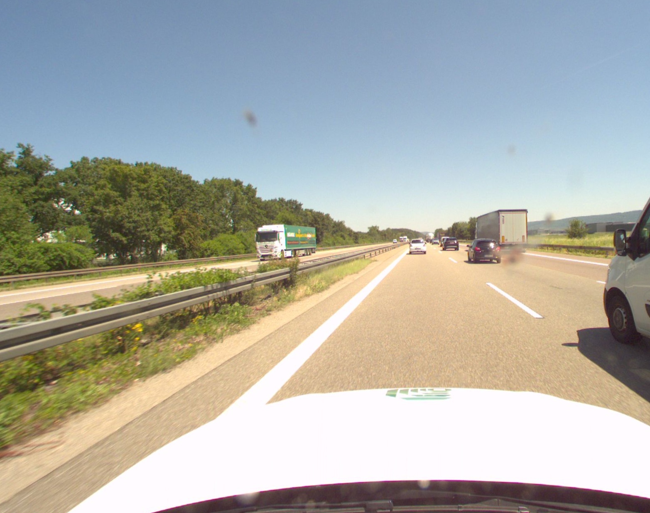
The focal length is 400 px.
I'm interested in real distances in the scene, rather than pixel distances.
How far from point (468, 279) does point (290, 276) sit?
6.28 metres

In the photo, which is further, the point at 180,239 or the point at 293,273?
the point at 180,239

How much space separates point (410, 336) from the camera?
6183 millimetres

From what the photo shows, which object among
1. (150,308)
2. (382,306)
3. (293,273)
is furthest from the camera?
(293,273)

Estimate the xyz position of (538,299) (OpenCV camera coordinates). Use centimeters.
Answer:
(517, 106, 891)

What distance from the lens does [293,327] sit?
7370 mm

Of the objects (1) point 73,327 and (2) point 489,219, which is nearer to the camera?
(1) point 73,327

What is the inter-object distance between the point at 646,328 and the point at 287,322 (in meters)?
5.98

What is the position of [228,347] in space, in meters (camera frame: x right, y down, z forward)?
(-1.32, 1.31, 6.49)

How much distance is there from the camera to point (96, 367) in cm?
593

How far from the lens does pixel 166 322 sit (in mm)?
8341

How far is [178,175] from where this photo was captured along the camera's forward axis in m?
66.2

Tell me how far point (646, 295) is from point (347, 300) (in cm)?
698

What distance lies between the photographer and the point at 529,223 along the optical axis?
31953 mm

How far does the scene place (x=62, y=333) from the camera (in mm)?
5442

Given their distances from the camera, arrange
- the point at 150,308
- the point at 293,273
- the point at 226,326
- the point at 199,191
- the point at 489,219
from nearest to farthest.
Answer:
1. the point at 150,308
2. the point at 226,326
3. the point at 293,273
4. the point at 489,219
5. the point at 199,191

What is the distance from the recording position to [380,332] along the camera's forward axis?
6.61 m

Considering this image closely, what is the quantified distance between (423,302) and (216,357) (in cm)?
505

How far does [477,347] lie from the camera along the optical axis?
17.4 feet

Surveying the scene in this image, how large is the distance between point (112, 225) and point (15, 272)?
8714mm

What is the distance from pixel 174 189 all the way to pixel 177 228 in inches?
627

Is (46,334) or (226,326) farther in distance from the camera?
(226,326)

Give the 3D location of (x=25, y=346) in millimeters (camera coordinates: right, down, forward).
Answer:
(-2978, 902, 5025)
